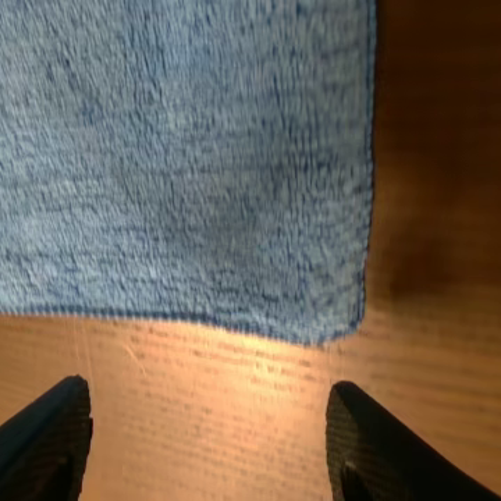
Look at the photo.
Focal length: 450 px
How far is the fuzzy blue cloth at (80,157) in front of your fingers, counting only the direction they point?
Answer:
roughly 5.0 centimeters
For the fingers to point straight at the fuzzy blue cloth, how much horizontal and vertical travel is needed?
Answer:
left: 3.5 centimeters, up: 4.3 centimeters
